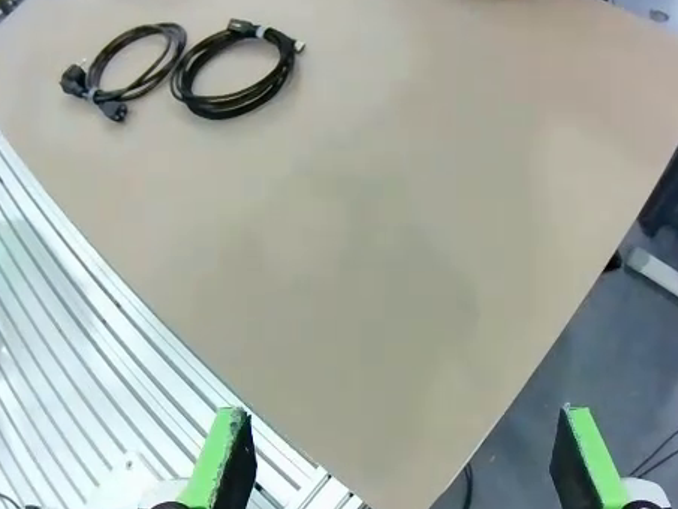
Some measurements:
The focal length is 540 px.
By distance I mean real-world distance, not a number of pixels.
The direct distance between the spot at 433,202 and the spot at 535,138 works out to 4.8 inches.
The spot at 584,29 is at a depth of 21.2 inches.
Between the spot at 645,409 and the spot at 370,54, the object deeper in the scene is the spot at 645,409.
